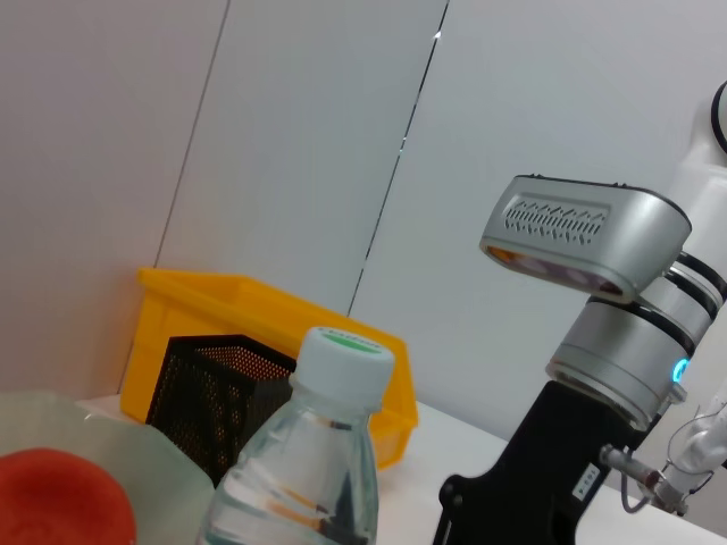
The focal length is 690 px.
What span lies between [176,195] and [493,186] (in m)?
0.449

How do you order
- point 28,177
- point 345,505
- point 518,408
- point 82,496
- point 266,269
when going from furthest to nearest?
point 518,408, point 266,269, point 28,177, point 82,496, point 345,505

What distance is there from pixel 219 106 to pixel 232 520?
0.451 meters

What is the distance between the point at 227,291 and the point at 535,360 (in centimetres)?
42.2

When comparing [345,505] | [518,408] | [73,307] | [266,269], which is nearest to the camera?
[345,505]

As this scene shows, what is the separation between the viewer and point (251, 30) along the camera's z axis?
1.990 ft

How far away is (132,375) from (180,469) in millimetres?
197

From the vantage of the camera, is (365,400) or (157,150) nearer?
(365,400)

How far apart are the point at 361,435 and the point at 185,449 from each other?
0.706 ft

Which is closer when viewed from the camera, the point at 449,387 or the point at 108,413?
the point at 108,413

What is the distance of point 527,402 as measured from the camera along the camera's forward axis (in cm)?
87.8

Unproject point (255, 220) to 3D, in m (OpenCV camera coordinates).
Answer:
(-0.102, -0.056, 0.702)

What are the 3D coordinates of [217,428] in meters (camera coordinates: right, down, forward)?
(-0.081, 0.090, 0.406)

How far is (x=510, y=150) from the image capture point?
0.884 m

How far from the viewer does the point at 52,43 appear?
445 mm

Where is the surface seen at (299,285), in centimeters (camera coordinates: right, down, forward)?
(-6.7, 1.2, 82.3)

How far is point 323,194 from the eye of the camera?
803 mm

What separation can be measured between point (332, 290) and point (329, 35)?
1.073ft

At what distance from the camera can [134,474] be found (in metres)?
0.398

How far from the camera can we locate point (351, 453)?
9.00 inches

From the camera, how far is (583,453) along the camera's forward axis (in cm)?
37.6

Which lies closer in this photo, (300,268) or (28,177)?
(28,177)

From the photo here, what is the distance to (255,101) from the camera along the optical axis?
641mm
